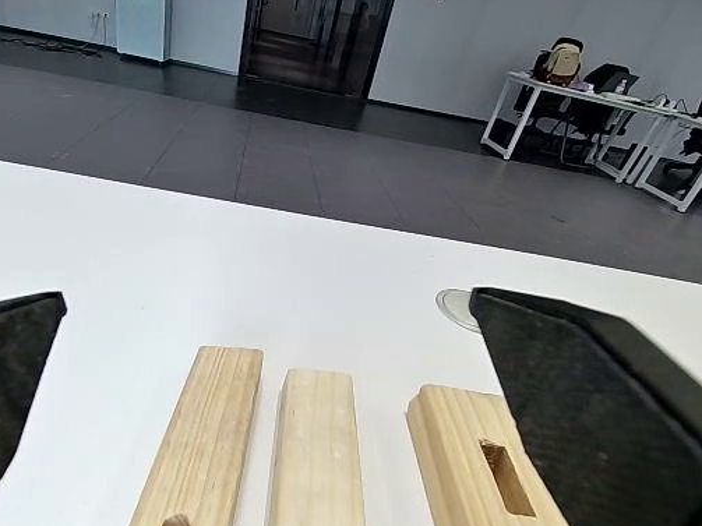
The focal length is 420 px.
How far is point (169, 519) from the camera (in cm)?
16.6
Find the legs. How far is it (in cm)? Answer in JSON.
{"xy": [311, 486], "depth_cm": 18.5}
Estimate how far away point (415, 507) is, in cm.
20.3
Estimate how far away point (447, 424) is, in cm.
22.2
